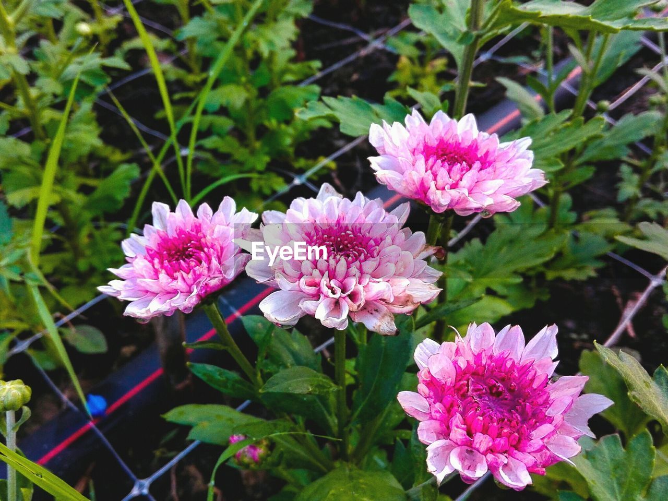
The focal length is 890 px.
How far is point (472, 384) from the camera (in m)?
0.266
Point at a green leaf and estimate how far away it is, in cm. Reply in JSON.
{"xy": [49, 178], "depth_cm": 34.6}
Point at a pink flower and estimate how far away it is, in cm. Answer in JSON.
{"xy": [498, 405], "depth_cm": 26.5}
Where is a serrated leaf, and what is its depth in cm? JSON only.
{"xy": [354, 112], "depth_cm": 36.3}
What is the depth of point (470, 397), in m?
0.263
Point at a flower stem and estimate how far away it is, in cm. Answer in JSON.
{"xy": [342, 390], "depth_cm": 31.6}
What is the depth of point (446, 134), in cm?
30.9
